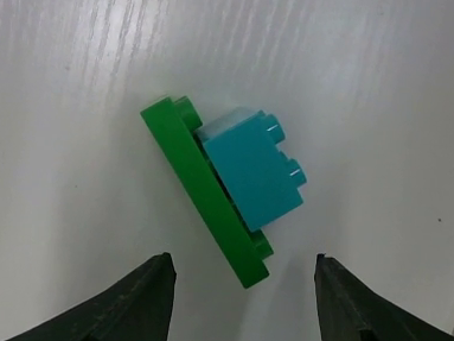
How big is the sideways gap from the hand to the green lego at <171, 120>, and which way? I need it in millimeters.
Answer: Left: 19 mm
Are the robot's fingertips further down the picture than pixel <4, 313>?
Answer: No
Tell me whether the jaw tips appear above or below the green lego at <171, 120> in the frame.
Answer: Below
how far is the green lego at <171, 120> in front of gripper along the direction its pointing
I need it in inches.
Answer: About 0.9 in
